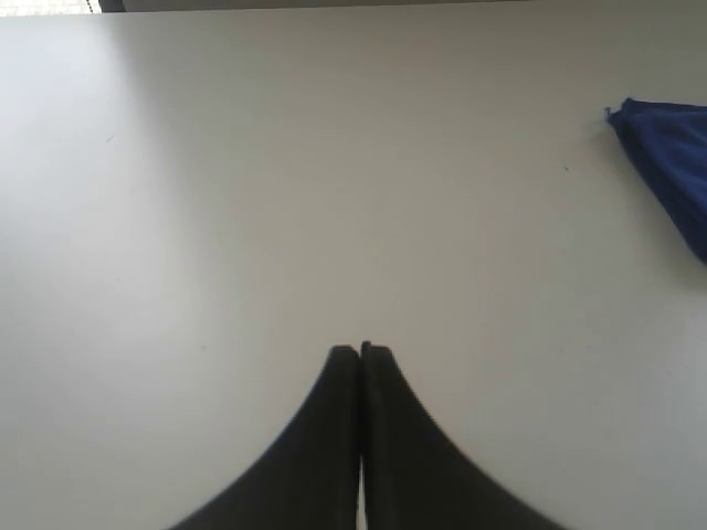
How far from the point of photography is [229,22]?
652 mm

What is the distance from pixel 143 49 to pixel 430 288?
0.461 m

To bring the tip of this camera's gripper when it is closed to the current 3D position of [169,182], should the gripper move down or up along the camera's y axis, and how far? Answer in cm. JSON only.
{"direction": "up", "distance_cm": 7.4}

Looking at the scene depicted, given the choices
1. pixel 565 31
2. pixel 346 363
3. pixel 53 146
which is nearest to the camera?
pixel 346 363

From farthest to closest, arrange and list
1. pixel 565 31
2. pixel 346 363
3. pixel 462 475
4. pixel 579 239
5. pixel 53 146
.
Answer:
pixel 565 31
pixel 53 146
pixel 579 239
pixel 346 363
pixel 462 475

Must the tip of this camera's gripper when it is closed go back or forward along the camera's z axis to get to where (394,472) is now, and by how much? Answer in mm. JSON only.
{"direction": "back", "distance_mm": 48}

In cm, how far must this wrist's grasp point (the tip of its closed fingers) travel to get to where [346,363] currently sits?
1.7

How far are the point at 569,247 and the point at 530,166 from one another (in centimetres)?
9.0

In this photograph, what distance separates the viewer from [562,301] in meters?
0.292

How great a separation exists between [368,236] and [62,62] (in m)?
0.427

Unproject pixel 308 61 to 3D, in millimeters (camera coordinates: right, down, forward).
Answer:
(-44, -184, 560)

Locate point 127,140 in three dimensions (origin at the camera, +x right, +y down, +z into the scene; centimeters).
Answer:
(-18.1, -8.1, 44.3)

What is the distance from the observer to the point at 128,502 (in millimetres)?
217

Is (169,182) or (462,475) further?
(169,182)

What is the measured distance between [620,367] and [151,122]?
0.397 metres

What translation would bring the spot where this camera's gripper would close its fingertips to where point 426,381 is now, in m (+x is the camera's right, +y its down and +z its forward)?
(0.034, 0.034, 0.136)

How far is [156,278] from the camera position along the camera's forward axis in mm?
316

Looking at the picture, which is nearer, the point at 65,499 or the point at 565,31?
the point at 65,499

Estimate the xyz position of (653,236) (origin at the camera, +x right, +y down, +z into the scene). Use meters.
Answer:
(0.181, -0.002, 0.329)

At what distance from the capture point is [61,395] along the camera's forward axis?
10.14 inches

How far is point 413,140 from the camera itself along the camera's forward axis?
0.428 m

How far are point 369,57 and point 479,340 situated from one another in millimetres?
378

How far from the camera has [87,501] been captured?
0.218 metres

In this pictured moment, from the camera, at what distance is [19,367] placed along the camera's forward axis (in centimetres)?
27.1

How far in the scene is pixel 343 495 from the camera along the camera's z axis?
0.066 m

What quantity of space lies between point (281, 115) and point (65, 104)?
0.653 feet

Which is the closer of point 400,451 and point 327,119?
point 400,451
